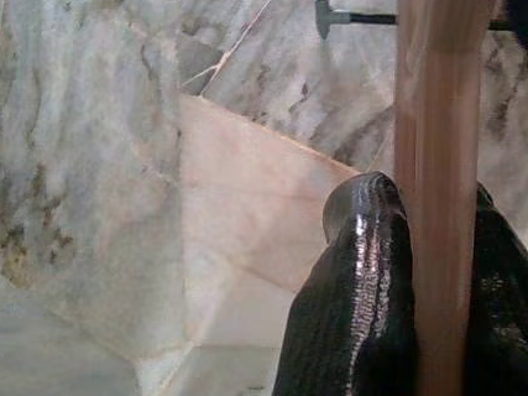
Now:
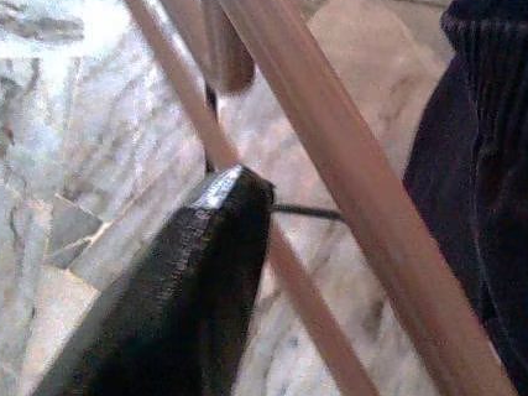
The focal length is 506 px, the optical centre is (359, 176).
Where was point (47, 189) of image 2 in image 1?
[168, 27]
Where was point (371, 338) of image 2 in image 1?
[497, 138]
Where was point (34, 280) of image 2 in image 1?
[174, 106]
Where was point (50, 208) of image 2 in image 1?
[173, 43]
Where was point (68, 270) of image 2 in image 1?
[201, 96]
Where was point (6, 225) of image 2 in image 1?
[140, 62]
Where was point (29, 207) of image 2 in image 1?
[155, 44]
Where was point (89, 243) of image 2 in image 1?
[215, 71]
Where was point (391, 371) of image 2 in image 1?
[520, 168]
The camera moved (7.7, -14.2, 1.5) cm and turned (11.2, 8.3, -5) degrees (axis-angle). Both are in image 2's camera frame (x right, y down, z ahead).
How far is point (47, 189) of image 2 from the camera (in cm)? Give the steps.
In image 1: (168, 27)
Lens distortion: small
Corrected for the turn = (168, 27) rotated by (-11.2, -8.3, 5) degrees = (99, 104)
Shift in y = 104 - 189 = -85 px
Pixels from centre = 104 - 176 = -72 px
Depth = (focal length × move down - pixels from centre × move ahead) / shift = (506 × (-14.2) - (-72) × 1.5) / (-85) = (-7185.2 - (-108)) / (-85) = -7077.2 / (-85) = 83.3 cm
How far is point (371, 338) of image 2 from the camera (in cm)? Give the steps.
In image 1: (497, 138)
Lens distortion: small
Corrected for the turn = (497, 138) rotated by (-11.2, -8.3, 5) degrees = (420, 246)
Shift in y = 246 - 338 = -92 px
Pixels from centre = 246 - 176 = 70 px
Depth = (focal length × move down - pixels from centre × move ahead) / shift = (506 × (-14.2) - 70 × 1.5) / (-92) = (-7185.2 - 105) / (-92) = -7290.2 / (-92) = 79.2 cm
